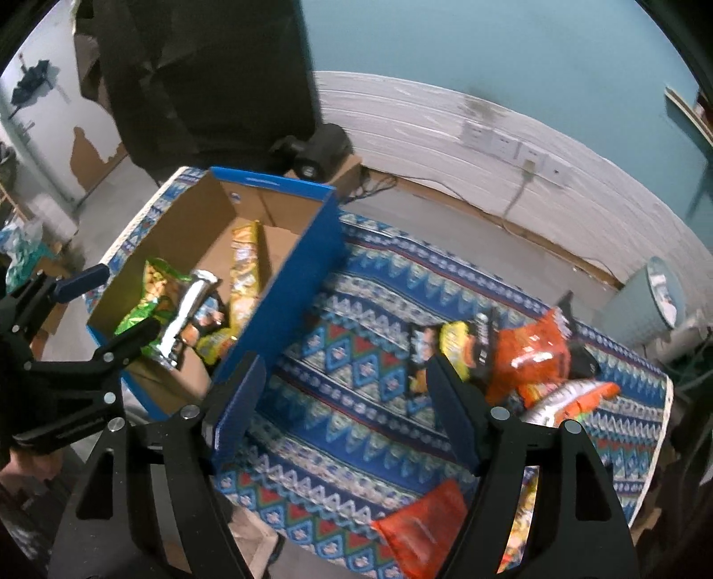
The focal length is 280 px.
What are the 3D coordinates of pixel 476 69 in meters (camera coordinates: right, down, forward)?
(0.319, -0.533, 0.451)

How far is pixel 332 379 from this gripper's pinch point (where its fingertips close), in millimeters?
165

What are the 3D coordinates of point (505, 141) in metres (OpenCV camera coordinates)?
(0.433, -0.398, 0.571)

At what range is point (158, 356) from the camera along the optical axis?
30.0 centimetres

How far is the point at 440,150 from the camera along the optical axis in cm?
72.1

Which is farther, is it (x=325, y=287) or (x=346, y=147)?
(x=346, y=147)

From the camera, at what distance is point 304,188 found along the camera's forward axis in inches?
11.98

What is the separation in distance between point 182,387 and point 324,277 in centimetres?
24.2

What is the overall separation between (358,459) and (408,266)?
0.234m

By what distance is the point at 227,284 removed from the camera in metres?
0.371

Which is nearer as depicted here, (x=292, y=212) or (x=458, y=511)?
(x=458, y=511)

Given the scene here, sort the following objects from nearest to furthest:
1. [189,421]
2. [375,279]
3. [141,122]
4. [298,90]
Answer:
[189,421] < [375,279] < [141,122] < [298,90]

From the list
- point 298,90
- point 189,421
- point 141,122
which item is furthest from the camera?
point 298,90

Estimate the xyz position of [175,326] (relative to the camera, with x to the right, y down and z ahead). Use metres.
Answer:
(-0.225, 0.049, 0.314)

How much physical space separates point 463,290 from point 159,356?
404 millimetres

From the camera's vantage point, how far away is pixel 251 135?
0.648 meters

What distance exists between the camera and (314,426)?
261 mm

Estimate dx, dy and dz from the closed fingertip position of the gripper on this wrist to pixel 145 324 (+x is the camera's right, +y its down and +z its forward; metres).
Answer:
(-0.124, -0.015, 0.007)

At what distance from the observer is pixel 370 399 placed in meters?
0.278

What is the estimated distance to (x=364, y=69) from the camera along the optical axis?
1.979ft

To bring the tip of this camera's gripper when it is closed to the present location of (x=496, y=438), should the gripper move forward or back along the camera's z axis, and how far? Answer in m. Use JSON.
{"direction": "back", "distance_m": 0.068}

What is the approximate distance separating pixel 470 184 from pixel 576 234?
396 millimetres

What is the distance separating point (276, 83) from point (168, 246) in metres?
0.583

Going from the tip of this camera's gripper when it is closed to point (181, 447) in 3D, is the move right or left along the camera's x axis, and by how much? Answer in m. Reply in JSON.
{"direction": "left", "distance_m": 0.046}

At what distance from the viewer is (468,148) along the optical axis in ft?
2.166

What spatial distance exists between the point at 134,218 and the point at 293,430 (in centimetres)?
56.1

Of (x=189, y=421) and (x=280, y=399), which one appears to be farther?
(x=280, y=399)
